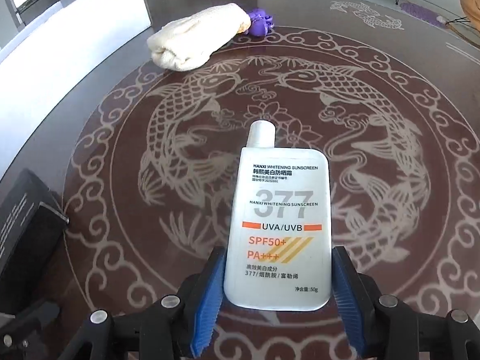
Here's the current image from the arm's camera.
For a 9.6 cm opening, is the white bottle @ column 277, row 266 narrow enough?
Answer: yep
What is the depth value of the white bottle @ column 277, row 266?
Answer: 108 mm, roughly.
